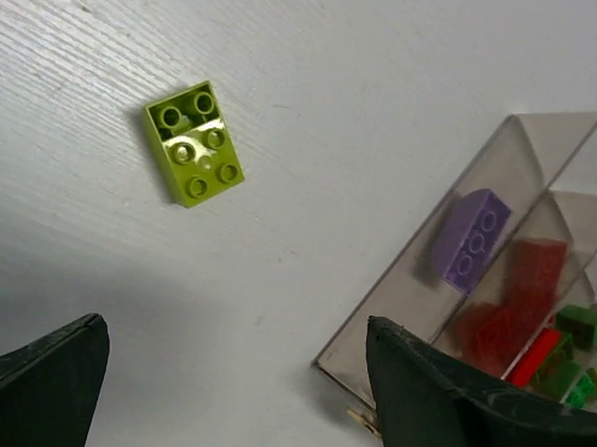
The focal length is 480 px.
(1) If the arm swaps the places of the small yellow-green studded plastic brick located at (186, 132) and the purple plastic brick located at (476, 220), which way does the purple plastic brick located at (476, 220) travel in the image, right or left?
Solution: left
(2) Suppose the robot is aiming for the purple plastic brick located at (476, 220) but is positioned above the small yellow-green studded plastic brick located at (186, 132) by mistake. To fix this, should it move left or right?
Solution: right
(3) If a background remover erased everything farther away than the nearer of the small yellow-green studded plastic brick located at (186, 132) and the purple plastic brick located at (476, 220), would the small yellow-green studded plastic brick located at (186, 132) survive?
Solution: yes
